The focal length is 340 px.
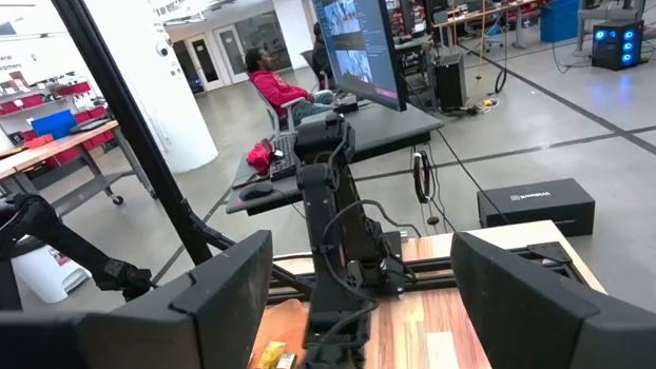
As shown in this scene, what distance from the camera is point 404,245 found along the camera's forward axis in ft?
2.823

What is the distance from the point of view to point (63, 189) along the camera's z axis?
12.446 feet

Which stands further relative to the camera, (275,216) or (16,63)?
(16,63)

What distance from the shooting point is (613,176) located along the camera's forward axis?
2.247m

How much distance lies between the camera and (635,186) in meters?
2.105

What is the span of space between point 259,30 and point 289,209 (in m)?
3.481

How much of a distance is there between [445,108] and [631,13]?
2215 mm

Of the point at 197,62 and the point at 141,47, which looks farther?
the point at 197,62

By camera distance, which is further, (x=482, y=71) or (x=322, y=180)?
(x=482, y=71)

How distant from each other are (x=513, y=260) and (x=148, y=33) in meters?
4.590

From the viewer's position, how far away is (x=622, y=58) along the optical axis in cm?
371.5

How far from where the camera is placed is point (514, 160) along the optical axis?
275.0 cm

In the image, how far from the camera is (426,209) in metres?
2.419

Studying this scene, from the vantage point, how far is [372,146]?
3.801 feet

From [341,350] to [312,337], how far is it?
43 mm

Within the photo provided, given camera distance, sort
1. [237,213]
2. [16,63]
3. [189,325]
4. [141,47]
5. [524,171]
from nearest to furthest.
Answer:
[189,325], [524,171], [237,213], [141,47], [16,63]

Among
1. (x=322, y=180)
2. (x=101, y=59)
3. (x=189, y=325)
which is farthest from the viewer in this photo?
(x=101, y=59)

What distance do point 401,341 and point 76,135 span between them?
3.892 meters

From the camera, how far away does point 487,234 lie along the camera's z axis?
31.82 inches

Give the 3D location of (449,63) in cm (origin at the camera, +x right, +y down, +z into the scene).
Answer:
(132.6, -131.2, 371.9)

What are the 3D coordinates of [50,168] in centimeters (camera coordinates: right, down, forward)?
(-294.8, -17.2, 363.3)

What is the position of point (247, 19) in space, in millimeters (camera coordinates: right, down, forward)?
(-1198, -2453, 5105)

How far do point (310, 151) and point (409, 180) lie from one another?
2.456 meters
